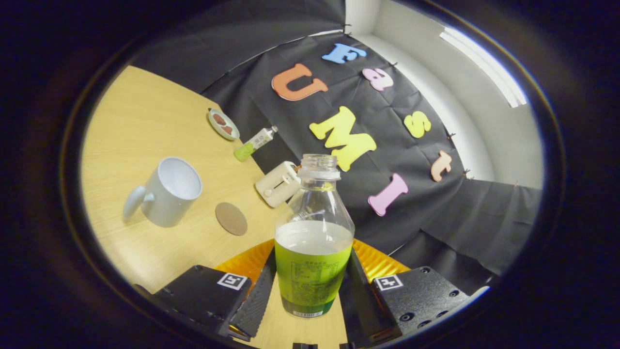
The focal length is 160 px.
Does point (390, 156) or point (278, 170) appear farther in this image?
point (390, 156)

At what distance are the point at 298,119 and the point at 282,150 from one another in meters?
0.220

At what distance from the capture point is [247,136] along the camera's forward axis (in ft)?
2.670

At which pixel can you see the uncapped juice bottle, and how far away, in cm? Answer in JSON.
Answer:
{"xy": [314, 242], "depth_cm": 9.0}

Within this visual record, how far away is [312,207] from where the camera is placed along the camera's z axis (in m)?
0.101

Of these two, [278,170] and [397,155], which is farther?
[397,155]

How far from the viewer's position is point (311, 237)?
91mm

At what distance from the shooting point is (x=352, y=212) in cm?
88.5

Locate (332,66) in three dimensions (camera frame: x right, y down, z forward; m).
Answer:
(0.118, -0.851, 0.776)

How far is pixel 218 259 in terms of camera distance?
217 millimetres

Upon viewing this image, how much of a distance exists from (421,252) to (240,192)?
1.055m

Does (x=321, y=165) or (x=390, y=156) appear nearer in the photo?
(x=321, y=165)

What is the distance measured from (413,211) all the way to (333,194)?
3.375 ft

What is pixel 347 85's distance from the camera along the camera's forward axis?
31.01 inches

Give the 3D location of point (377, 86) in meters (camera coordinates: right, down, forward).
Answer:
(0.403, -0.670, 0.766)

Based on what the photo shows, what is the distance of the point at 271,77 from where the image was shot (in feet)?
2.565

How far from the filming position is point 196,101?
0.544m

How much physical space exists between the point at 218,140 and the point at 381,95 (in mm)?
954
